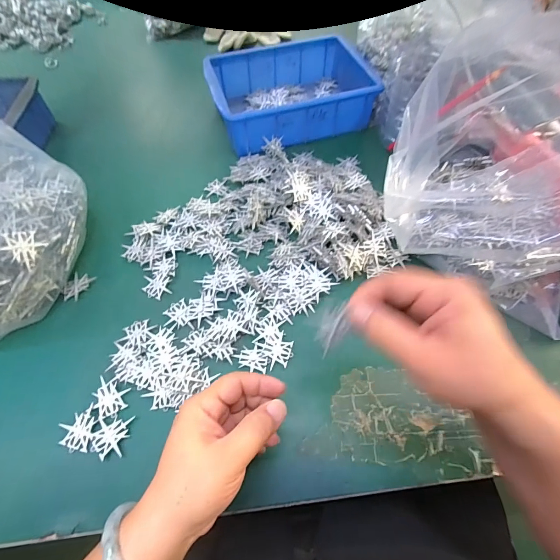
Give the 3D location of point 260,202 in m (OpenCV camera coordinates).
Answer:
(-0.026, -0.099, 0.412)

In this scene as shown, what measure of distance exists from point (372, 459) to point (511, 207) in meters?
0.309

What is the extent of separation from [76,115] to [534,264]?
726 millimetres

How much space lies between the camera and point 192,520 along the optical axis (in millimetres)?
193

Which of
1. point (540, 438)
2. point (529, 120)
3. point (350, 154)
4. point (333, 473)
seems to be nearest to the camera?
point (540, 438)

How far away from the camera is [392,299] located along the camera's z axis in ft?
0.670

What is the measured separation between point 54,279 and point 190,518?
12.08 inches

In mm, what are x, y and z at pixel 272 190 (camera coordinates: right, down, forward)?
(-10, -120, 431)

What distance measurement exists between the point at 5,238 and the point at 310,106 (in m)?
0.401

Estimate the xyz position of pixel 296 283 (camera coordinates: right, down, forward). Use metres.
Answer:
(0.019, 0.004, 0.369)

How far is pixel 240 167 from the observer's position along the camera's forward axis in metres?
0.464

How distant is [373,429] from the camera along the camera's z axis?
0.300 m

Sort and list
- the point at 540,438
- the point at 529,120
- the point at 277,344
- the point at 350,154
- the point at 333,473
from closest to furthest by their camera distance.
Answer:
1. the point at 540,438
2. the point at 333,473
3. the point at 277,344
4. the point at 529,120
5. the point at 350,154

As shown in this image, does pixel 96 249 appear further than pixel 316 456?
Yes

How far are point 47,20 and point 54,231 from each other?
2.196ft

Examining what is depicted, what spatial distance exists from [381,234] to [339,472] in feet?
0.861

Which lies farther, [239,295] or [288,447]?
[239,295]

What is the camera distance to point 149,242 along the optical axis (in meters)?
0.407

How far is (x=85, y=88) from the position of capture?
24.51 inches

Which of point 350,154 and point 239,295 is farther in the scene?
point 350,154

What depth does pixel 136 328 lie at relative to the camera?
1.152 ft

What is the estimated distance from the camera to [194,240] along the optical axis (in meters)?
0.404

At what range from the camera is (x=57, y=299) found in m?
0.370
